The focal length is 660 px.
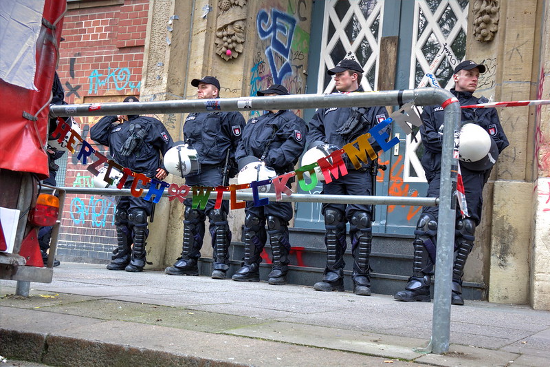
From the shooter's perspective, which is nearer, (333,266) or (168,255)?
(333,266)

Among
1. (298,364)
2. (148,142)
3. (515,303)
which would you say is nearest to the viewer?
(298,364)

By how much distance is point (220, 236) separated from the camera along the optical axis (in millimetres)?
7824

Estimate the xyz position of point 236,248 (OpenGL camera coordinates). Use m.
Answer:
(-0.50, -0.83, -8.47)

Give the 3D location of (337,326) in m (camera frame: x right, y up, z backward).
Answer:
(0.39, -0.88, -4.09)

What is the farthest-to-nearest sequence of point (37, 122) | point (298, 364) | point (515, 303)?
point (515, 303), point (37, 122), point (298, 364)

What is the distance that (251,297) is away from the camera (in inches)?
219

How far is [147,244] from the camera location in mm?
8930

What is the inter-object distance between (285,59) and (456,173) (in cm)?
641

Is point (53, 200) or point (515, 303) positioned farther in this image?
point (515, 303)

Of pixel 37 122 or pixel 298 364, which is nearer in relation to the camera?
pixel 298 364

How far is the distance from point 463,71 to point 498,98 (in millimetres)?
824

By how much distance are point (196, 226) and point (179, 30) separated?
277 centimetres

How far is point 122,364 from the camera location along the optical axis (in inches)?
130

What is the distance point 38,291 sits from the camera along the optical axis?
5027mm

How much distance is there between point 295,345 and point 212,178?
15.7 feet

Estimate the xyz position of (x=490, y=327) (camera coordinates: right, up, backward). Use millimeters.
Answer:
(1448, -965, -4453)

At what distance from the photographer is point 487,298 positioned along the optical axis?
685cm

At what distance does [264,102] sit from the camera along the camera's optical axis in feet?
12.3

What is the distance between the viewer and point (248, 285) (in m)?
6.88

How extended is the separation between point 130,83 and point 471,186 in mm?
5497

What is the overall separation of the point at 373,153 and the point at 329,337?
110cm

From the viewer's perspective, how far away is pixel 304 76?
32.0 ft
